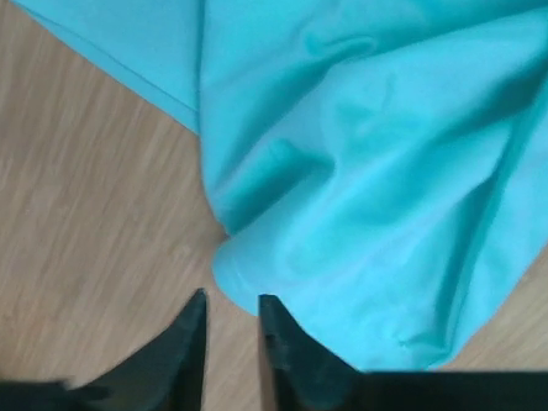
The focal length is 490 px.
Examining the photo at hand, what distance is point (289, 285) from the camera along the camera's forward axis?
0.754 ft

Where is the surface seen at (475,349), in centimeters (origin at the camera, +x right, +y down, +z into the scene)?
(12.4, 8.9, 29.8)

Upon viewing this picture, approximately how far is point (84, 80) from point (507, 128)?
0.191 meters

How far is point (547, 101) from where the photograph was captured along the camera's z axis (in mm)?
206

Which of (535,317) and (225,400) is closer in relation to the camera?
(535,317)

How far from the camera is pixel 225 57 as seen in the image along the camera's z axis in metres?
0.209

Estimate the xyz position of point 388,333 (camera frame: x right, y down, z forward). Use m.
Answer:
(0.068, 0.077, 0.288)

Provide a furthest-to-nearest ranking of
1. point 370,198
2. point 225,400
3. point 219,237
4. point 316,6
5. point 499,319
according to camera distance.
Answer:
point 225,400
point 499,319
point 219,237
point 370,198
point 316,6

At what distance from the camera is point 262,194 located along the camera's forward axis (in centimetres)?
23.1

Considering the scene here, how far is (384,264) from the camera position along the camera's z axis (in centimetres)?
26.3

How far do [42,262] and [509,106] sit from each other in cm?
24.8

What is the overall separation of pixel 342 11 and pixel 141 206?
134mm

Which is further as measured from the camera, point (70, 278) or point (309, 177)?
point (70, 278)

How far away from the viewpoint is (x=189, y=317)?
0.115 metres

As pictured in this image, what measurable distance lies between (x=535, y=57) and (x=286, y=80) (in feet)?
0.316

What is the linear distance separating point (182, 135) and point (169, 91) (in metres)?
0.022

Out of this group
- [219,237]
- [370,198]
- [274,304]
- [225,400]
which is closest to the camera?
[274,304]

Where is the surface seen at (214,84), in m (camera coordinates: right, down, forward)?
(-0.026, -0.052, 0.214)

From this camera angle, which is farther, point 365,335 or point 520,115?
point 365,335

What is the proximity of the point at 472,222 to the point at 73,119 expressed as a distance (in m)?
0.204

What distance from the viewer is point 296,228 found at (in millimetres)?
212

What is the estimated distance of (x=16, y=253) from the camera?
0.263m

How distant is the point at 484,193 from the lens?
0.240 metres
